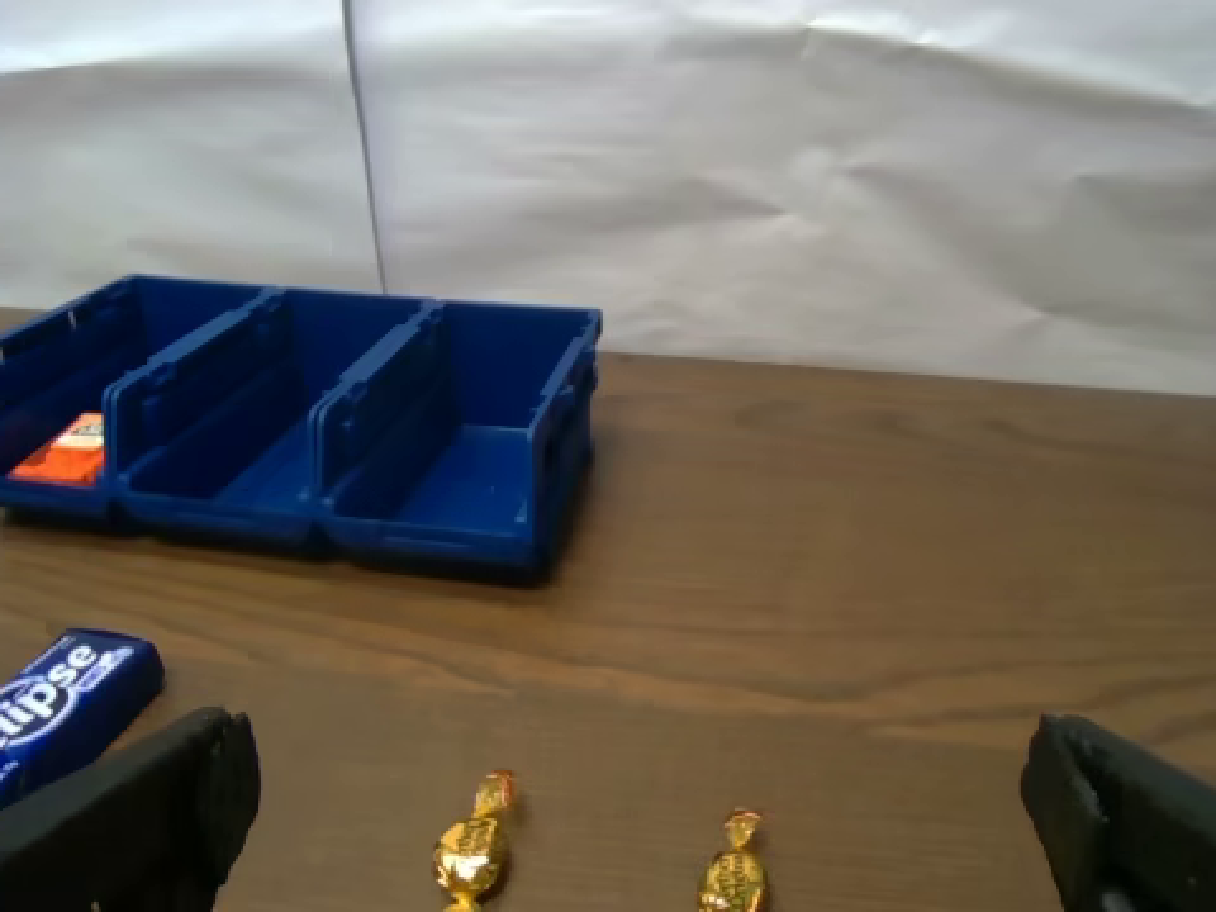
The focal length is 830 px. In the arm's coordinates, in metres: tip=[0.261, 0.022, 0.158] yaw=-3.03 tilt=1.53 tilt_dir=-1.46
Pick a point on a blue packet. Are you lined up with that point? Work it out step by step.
Blue packet: at (54, 718)
Spot straight below the gripper: below the image
Offset right in the image ~ -0.203 m
Offset up in the image ~ 0.121 m
Image right, in the arm's axes = (cos(yaw), sin(yaw)) = (cos(-3.03), sin(-3.03)) = (-0.994, -0.111)
Image up, in the arm's axes = (-sin(yaw), cos(yaw)) = (0.111, -0.994)
Move = offset right * image right + offset up * image up = -0.203 * (-0.994, -0.111) + 0.121 * (0.111, -0.994) = (0.215, -0.098) m
Goal = tip + move = (0.261, 0.022) + (0.215, -0.098) = (0.476, -0.076) m
Length of the move = sqrt(0.215**2 + (-0.098)**2) = 0.236 m
Lined up (within 0.02 m)? 0.236 >= 0.02, so no
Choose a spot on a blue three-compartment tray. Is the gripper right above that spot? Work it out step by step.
Blue three-compartment tray: at (363, 421)
Spot straight below the gripper: below the image
Offset right in the image ~ -0.139 m
Offset up in the image ~ 0.271 m
Image right, in the arm's axes = (cos(yaw), sin(yaw)) = (cos(-3.03), sin(-3.03)) = (-0.994, -0.111)
Image up, in the arm's axes = (-sin(yaw), cos(yaw)) = (0.111, -0.994)
Move = offset right * image right + offset up * image up = -0.139 * (-0.994, -0.111) + 0.271 * (0.111, -0.994) = (0.168, -0.254) m
Goal = tip + move = (0.261, 0.022) + (0.168, -0.254) = (0.429, -0.232) m
Length of the move = sqrt(0.168**2 + (-0.254)**2) = 0.305 m
Lined up (within 0.02 m)? 0.305 >= 0.02, so no
